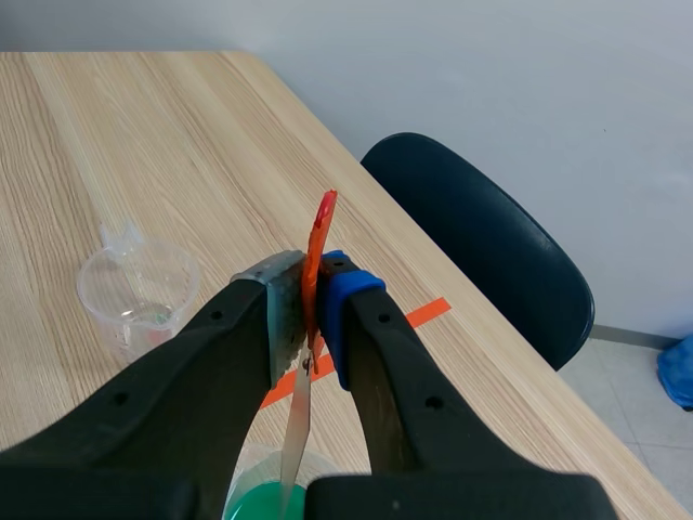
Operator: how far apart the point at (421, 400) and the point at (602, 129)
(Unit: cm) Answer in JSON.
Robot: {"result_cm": 113.6}
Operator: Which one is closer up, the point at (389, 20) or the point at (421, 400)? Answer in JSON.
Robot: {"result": "point at (421, 400)"}
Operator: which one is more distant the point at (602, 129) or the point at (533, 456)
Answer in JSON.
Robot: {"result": "point at (602, 129)"}
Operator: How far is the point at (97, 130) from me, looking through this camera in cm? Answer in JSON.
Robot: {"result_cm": 58.1}
